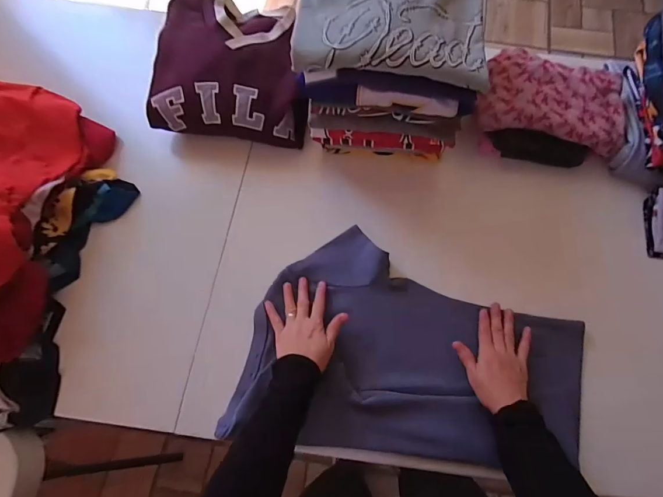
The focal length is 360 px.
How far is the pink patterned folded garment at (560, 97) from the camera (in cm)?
58.5
